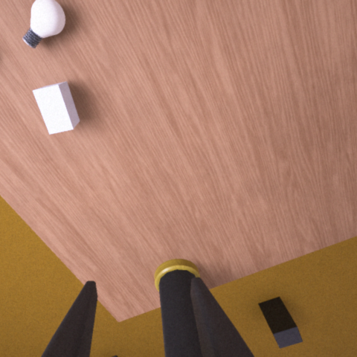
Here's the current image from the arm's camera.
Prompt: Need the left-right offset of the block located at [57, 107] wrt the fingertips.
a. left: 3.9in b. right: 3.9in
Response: a

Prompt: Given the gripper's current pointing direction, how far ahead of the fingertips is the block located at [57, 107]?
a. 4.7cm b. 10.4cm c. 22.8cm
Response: c

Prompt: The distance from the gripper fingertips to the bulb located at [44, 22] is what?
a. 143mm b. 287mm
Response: b

